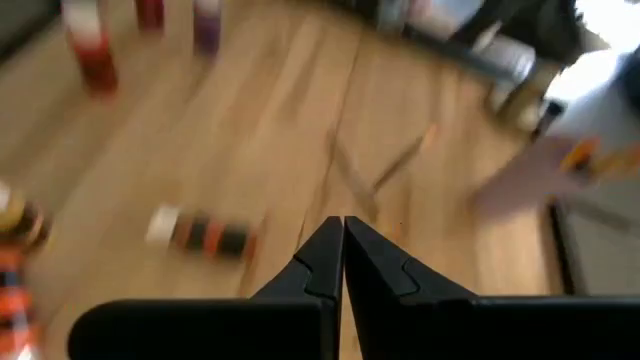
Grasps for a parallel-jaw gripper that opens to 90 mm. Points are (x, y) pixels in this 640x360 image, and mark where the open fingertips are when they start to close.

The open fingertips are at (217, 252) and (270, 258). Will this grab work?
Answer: No

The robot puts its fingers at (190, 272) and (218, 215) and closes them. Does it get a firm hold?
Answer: Yes

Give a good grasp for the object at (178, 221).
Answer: [[195, 268], [213, 219]]

